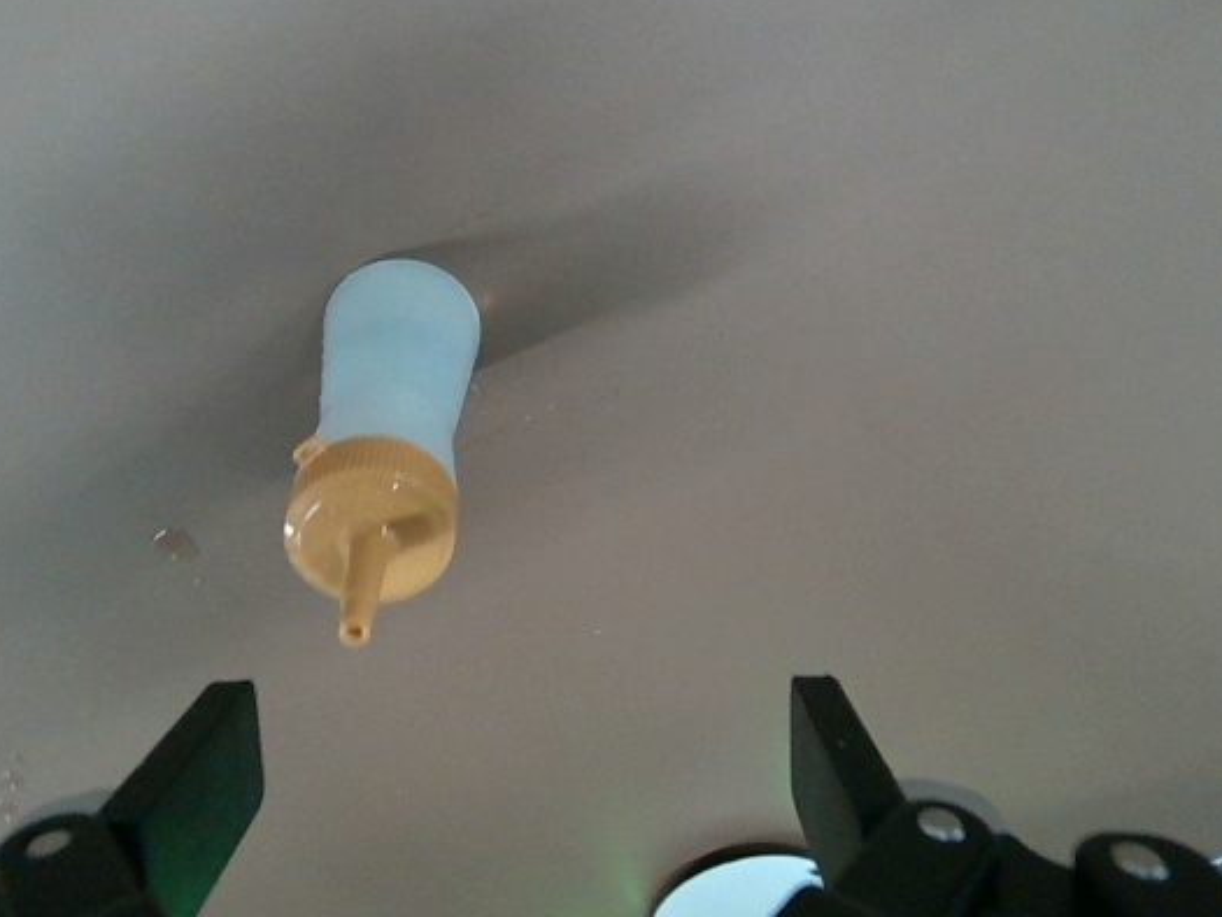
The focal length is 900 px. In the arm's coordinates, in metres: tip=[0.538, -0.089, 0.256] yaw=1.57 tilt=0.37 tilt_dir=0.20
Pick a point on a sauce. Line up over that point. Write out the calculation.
Sauce: pixel (387, 443)
Where the gripper would land: (507, 222)
Error right in the picture: about -0.041 m
Error up in the picture: about -0.025 m
Picture right, in the arm's axes = (cos(yaw), sin(yaw)) = (cos(1.57), sin(1.57)) = (0.001, 1.000)
Picture up, in the arm's axes = (-sin(yaw), cos(yaw)) = (-1.000, 0.001)
Move = error right * picture right + error up * picture up = -0.041 * (0.001, 1.000) + (-0.025) * (-1.000, 0.001) = (0.025, -0.041) m
Target = tip + move = (0.538, -0.089) + (0.025, -0.041) = (0.563, -0.130) m
Distance to move = sqrt(0.025^2 + (-0.041)^2) = 0.048 m
Lined up before the move (within 0.02 m)? 0.048 >= 0.02, so no
